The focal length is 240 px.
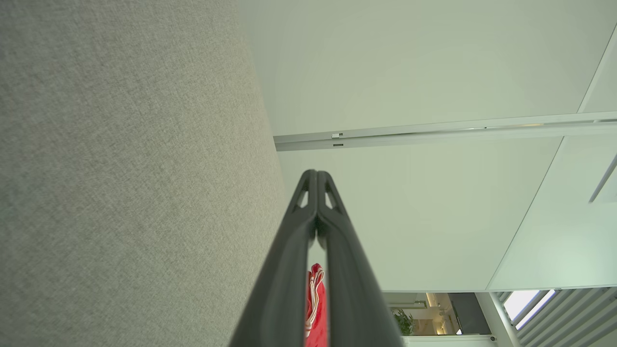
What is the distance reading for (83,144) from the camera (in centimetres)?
10.8

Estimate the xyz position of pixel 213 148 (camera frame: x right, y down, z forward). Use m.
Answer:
(-0.087, -0.033, 0.217)

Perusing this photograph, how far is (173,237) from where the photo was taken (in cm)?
16.3

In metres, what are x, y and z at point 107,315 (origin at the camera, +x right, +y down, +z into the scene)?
(-0.105, 0.069, 0.118)

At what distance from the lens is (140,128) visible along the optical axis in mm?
140

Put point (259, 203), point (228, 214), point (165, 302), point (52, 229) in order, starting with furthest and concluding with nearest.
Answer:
1. point (259, 203)
2. point (228, 214)
3. point (165, 302)
4. point (52, 229)

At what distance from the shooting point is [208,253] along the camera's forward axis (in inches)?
8.00

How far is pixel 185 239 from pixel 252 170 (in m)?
0.15

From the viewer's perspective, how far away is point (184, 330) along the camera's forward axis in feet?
0.56

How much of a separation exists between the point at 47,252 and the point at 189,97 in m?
0.14

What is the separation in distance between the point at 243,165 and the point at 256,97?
4.87 inches

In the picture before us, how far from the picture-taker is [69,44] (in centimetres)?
10.1

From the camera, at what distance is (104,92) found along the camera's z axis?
11.8 centimetres

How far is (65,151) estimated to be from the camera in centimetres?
10.1

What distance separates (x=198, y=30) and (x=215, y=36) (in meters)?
0.03

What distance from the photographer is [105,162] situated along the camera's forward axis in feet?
0.39

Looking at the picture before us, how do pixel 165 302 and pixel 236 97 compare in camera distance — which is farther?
pixel 236 97

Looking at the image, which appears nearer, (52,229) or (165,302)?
(52,229)

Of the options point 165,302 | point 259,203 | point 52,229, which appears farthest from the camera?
point 259,203

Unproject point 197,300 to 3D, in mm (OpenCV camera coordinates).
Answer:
(-88, 93, 185)

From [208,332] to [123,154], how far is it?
161mm

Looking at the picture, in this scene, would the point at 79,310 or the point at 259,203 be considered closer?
the point at 79,310

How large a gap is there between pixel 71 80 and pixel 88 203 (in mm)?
58
